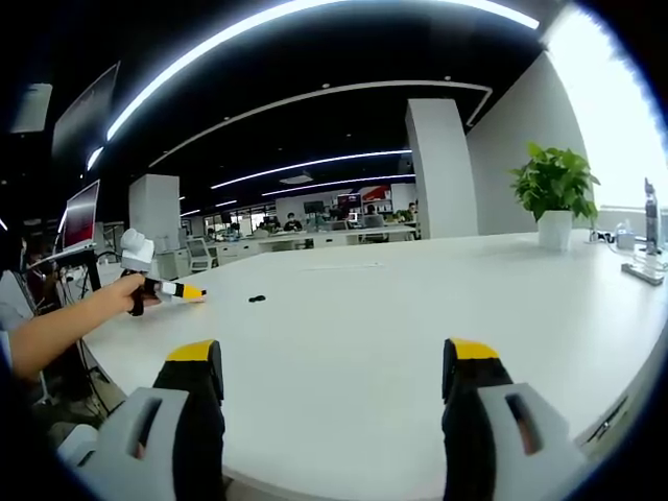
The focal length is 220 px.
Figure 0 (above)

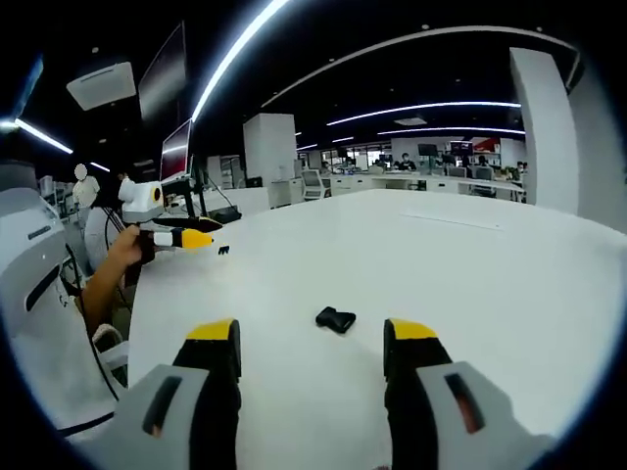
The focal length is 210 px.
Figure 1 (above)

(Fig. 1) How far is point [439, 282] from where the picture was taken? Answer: Estimated at 0.7 feet.
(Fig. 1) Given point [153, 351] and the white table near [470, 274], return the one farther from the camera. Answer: The white table near [470, 274], it's more distant.
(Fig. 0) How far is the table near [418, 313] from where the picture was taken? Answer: About 1.0 feet.
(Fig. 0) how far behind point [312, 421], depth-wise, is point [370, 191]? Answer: Approximately 16.0 feet.
